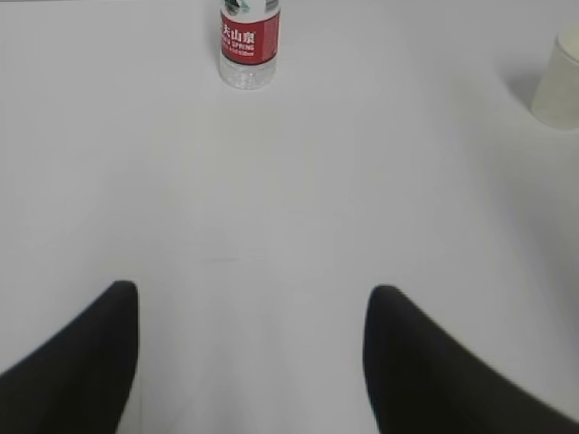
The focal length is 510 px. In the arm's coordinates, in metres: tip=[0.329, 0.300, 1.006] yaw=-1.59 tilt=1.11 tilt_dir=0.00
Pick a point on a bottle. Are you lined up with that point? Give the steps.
Bottle: pixel (250, 25)
Spot straight below the gripper: below the picture
Offset right in the picture ≈ -0.008 m
Offset up in the picture ≈ 0.383 m
Picture right, in the arm's axes = (cos(yaw), sin(yaw)) = (cos(-1.59), sin(-1.59)) = (-0.019, -1.000)
Picture up, in the arm's axes = (-sin(yaw), cos(yaw)) = (1.000, -0.019)
Move = offset right · picture right + offset up · picture up = -0.008 · (-0.019, -1.000) + 0.383 · (1.000, -0.019) = (0.383, 0.001) m
New position = tip + move = (0.329, 0.300) + (0.383, 0.001) = (0.712, 0.301) m
Distance to move = √(0.383² + 0.001²) = 0.383 m
Lined up (within 0.02 m)? 0.383 ≥ 0.02, so no
